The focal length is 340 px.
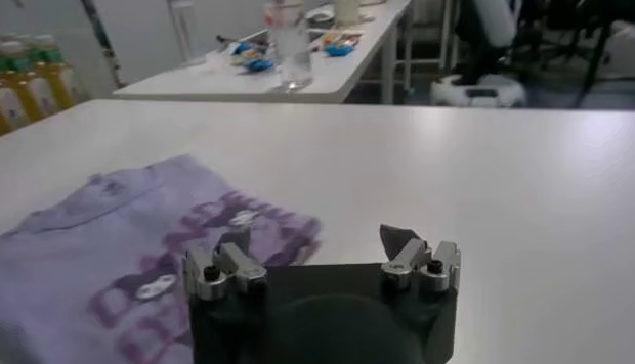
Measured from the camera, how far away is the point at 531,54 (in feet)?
11.616

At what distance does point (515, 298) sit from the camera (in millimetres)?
226

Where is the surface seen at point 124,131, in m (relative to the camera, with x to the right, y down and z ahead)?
(-0.333, -0.087, 0.582)

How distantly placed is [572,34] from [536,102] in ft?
4.493

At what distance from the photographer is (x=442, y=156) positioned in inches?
15.51

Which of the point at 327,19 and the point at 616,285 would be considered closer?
the point at 616,285

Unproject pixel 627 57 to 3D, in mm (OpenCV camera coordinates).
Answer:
(2936, -1178, 3095)

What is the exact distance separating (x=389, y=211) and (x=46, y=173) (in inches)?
18.63

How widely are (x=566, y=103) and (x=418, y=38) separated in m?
1.991

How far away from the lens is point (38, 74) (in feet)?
2.680

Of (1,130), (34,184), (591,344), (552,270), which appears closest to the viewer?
(591,344)

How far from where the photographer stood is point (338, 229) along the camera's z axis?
0.306 meters

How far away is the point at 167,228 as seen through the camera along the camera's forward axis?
324 millimetres

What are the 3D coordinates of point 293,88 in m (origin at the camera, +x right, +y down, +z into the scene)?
(-0.049, -0.191, 0.686)

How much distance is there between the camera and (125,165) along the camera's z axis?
1.526 feet

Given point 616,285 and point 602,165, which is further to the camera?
point 602,165

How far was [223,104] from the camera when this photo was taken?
0.644 m

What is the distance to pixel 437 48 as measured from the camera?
3.798 metres

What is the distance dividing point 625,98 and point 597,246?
3.098 m

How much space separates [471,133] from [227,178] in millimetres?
318

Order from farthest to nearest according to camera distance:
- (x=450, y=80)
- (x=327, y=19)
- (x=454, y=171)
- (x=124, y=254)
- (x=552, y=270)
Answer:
(x=450, y=80), (x=327, y=19), (x=454, y=171), (x=124, y=254), (x=552, y=270)

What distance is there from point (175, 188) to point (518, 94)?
7.285 feet

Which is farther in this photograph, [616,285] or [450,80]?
[450,80]
